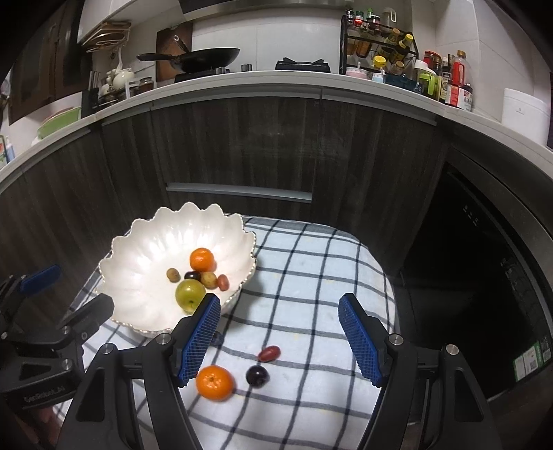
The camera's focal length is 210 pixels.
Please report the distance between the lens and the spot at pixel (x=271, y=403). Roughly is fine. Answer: 0.20 meters
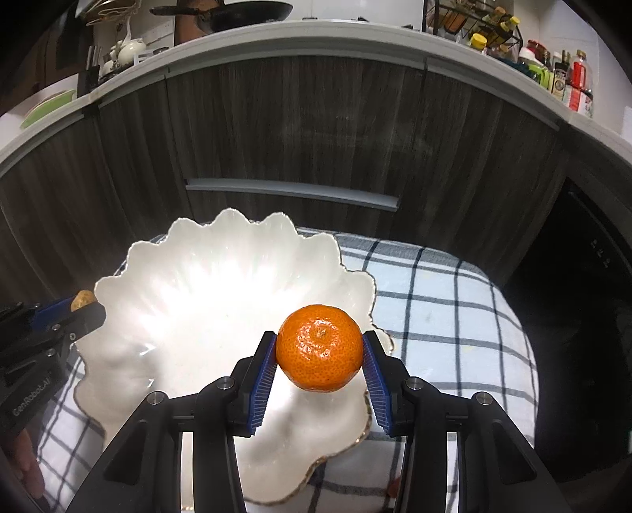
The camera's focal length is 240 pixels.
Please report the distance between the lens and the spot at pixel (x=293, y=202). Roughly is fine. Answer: 0.58 meters
